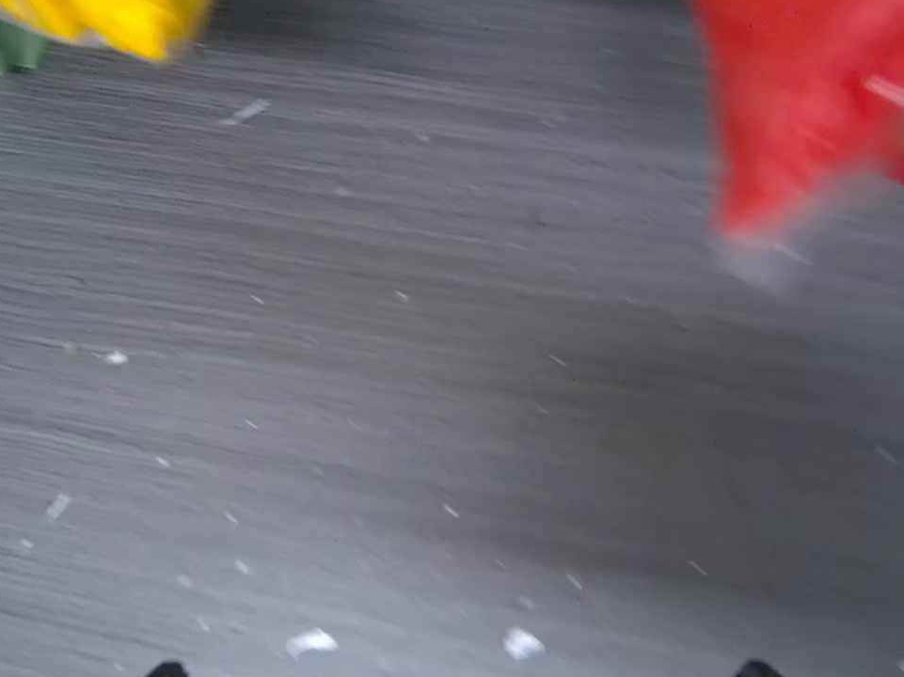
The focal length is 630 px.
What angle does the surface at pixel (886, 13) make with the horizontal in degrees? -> 39
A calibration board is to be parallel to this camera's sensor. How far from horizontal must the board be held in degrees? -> 17
